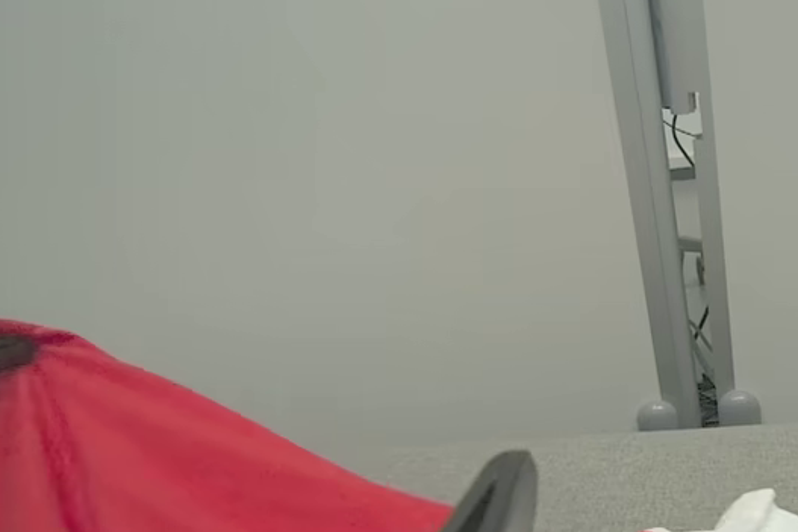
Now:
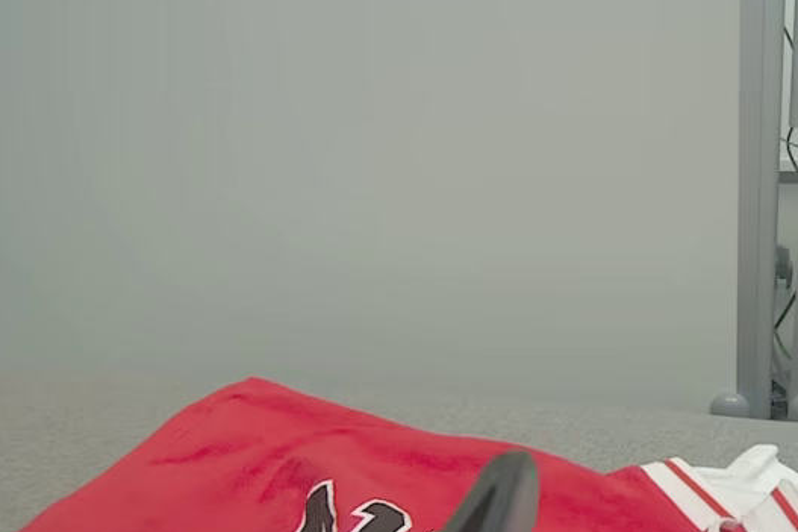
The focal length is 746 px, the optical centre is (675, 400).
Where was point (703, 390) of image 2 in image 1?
[627, 403]
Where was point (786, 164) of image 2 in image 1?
[676, 159]
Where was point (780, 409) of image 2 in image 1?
[711, 411]
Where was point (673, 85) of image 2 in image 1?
[542, 85]
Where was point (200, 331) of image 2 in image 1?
hidden
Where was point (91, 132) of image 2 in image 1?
out of view
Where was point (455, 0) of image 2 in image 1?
[292, 23]
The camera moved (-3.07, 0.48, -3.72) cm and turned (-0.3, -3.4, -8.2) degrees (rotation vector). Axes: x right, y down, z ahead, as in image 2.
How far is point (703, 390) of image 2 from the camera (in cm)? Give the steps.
Match in image 1: (627, 403)
Lens distortion: small
Without the rotation = (627, 403) rotated by (0.3, 3.4, 8.2) degrees = (672, 395)
Disparity in x = 672 - 703 = -31 px
Pixels from centre = 672 - 675 = -3 px
Depth = (focal length * move right - pixels from centre * move ahead) / disparity = (746 * (-3.07) - (-3) * (-3.72)) / (-31) = (-2290.22 - 11.16) / (-31) = -2301.38 / (-31) = 74.2 cm
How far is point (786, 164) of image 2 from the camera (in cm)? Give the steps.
Match in image 1: (676, 159)
Lens distortion: small
Without the rotation = (676, 159) rotated by (0.3, 3.4, 8.2) degrees = (755, 160)
Disparity in x = 755 - 786 = -31 px
Pixels from centre = 755 - 675 = 80 px
Depth = (focal length * move right - pixels from centre * move ahead) / disparity = (746 * (-3.07) - 80 * (-3.72)) / (-31) = (-2290.22 - (-297.6)) / (-31) = -1992.62 / (-31) = 64.3 cm
